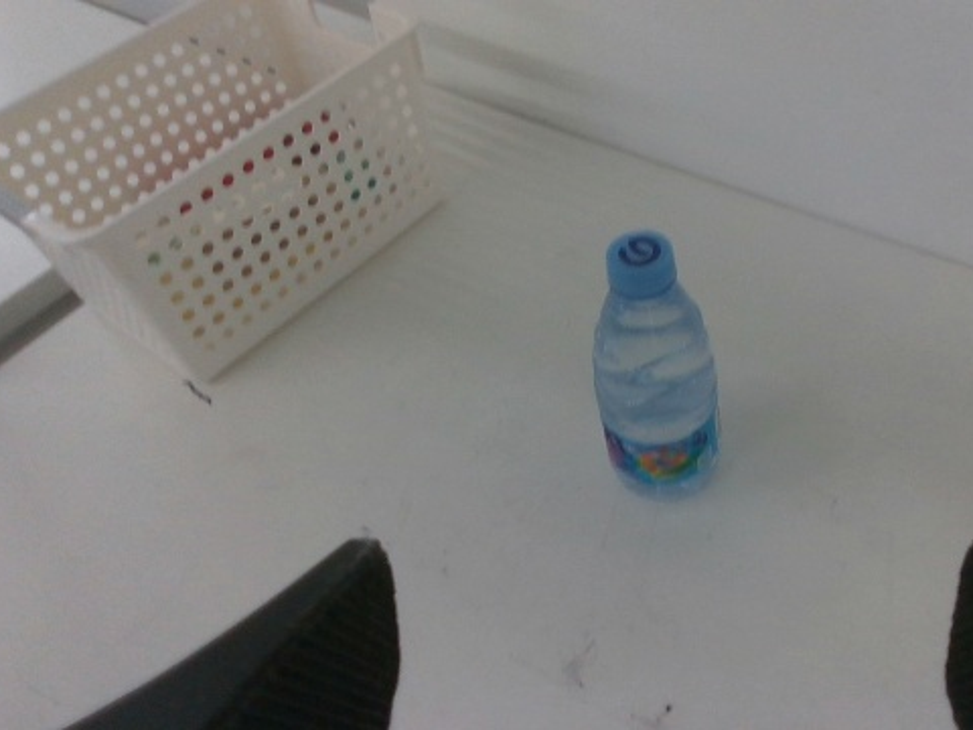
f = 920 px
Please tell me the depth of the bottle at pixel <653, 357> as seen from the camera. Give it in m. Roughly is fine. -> 0.44 m
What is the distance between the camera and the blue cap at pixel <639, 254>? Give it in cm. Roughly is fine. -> 41 cm
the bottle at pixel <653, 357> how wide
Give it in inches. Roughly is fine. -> 2 in
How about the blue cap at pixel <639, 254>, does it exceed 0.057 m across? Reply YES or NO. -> NO
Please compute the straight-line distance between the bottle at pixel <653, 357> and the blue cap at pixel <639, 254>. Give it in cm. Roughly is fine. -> 5 cm
